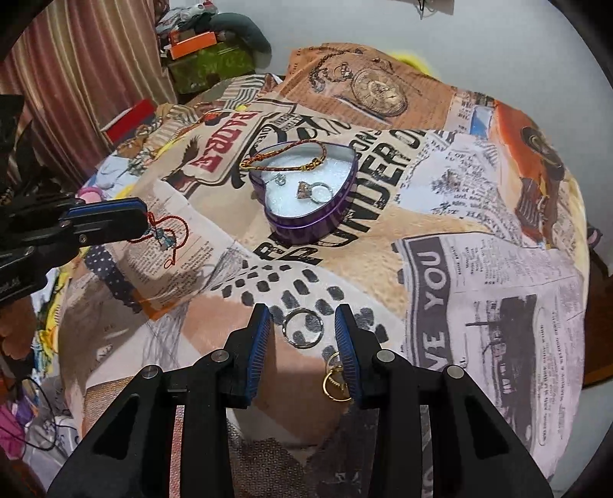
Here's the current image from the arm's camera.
Query: does the point at (277, 394) sit further than 0.2 meters away from the lens
(A) No (B) Yes
Result: (A)
Query: does the point at (302, 234) sit further than 0.3 meters away from the lens
(A) Yes (B) No
Result: (B)
Query: does the point at (336, 146) sit further than 0.09 meters away from the lens
(A) No (B) Yes
Result: (B)
Query: does the point at (153, 348) sit further than 0.2 meters away from the lens
(A) No (B) Yes
Result: (A)
Query: does the point at (176, 259) sit further than 0.39 meters away from the lens
(A) No (B) Yes
Result: (A)
Query: does the point at (127, 319) sit further than 0.058 meters away from the lens
(A) Yes (B) No
Result: (A)
